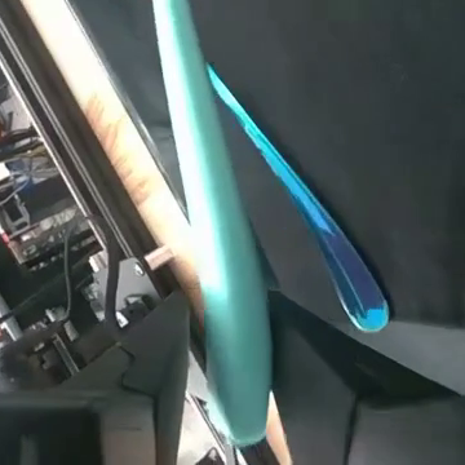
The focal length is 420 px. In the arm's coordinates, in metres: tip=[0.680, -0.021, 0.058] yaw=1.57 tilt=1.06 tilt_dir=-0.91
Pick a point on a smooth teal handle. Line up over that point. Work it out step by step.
Smooth teal handle: at (218, 277)
Going straight down, the gripper lands at: (353, 223)
Error right in the image ≈ 0.000 m
Error up in the image ≈ 0.020 m, after correcting for the viewing angle (in raw pixels, the point is below the landing spot)
Image right, in the arm's axes = (cos(yaw), sin(yaw)) = (cos(1.57), sin(1.57)) = (0.001, 1.000)
Image up, in the arm's axes = (-sin(yaw), cos(yaw)) = (-1.000, 0.001)
Move = error right * image right + error up * image up = 0.000 * (0.001, 1.000) + 0.020 * (-1.000, 0.001) = (-0.020, 0.000) m
Target = tip + move = (0.680, -0.021) + (-0.020, 0.000) = (0.660, -0.021) m
Distance to move = sqrt((-0.020)^2 + 0.000^2) = 0.02000 m
Lined up before the move (within 0.02 m)? 0.02000 >= 0.02, so no
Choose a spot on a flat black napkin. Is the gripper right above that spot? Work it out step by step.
Flat black napkin: at (442, 144)
Going straight down, the gripper lands at: (353, 223)
Error right in the image ≈ 0.010 m
Error up in the image ≈ 0.038 m
Image right, in the arm's axes = (cos(yaw), sin(yaw)) = (cos(1.57), sin(1.57)) = (0.001, 1.000)
Image up, in the arm's axes = (-sin(yaw), cos(yaw)) = (-1.000, 0.001)
Move = error right * image right + error up * image up = 0.010 * (0.001, 1.000) + 0.038 * (-1.000, 0.001) = (-0.038, 0.010) m
Target = tip + move = (0.680, -0.021) + (-0.038, 0.010) = (0.642, -0.011) m
Distance to move = sqrt((-0.038)^2 + 0.010^2) = 0.039 m
Lined up (within 0.02 m)? 0.039 >= 0.02, so no
